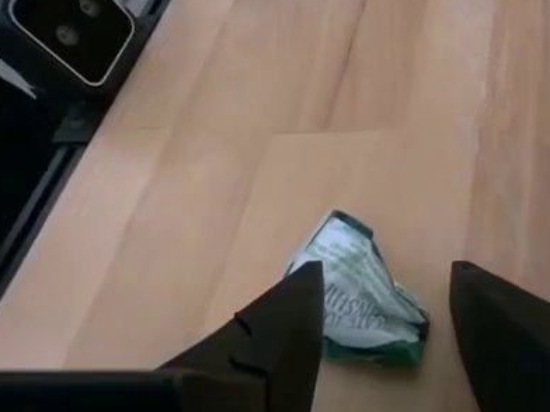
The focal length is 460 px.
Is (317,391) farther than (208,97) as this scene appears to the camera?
No

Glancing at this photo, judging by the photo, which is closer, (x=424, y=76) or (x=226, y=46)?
(x=424, y=76)

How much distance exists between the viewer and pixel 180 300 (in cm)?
14.3

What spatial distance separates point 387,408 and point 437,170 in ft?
0.210

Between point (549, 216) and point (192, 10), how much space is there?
190 millimetres

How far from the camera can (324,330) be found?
106 millimetres

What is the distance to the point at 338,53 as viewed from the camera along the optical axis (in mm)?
166

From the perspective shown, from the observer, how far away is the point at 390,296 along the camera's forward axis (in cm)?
10.4

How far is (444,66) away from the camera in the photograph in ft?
0.461

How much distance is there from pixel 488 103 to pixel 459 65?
0.76 inches

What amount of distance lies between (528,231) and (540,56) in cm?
5.8

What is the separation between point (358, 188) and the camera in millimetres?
133

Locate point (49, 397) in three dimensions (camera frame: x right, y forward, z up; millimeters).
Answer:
(-17, 38, -15)

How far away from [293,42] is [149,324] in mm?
116

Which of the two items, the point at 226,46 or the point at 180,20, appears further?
the point at 180,20

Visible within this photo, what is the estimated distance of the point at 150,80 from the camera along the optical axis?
0.212 m

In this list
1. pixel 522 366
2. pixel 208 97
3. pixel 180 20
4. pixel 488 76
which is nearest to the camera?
pixel 522 366

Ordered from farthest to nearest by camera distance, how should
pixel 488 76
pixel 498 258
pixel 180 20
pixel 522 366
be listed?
pixel 180 20 → pixel 488 76 → pixel 498 258 → pixel 522 366

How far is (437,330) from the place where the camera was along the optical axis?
0.103 meters

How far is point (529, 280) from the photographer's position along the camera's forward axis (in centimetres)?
9.8

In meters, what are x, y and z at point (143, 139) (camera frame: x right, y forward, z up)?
(-0.052, 0.192, 0.027)

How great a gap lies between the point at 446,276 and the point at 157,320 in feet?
0.284

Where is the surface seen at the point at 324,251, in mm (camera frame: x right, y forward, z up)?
(13, 117, -12)
